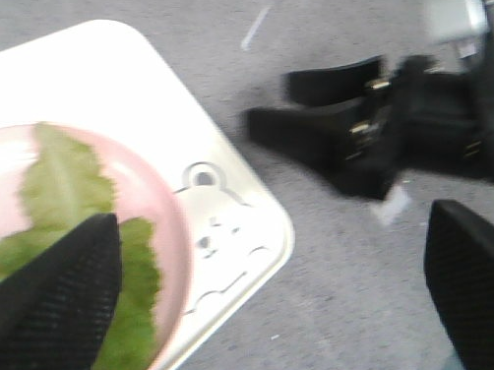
how far ahead of the gripper tips is the pink plate along its axis
(Unit: m)
Answer: About 0.223 m
